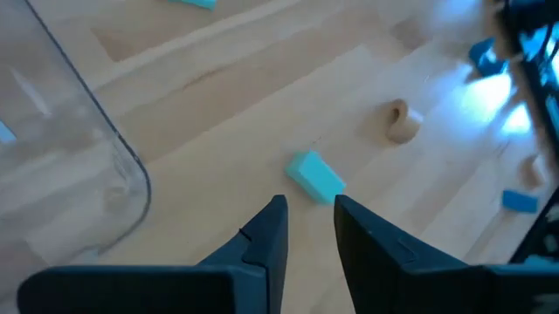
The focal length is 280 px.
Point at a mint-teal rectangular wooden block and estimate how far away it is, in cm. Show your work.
Pixel: (315, 177)
Endpoints: (303, 189), (327, 164)
Size in pixels = √((327 − 303)² + (189 − 164)²) = 35 px
Real size ≈ 4.0 cm
Depth = focal length × real size ÷ size in pixels = 280 × 4.0 ÷ 35 = 32.0 cm
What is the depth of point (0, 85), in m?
0.221
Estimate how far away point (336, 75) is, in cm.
36.9
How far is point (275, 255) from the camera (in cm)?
7.3
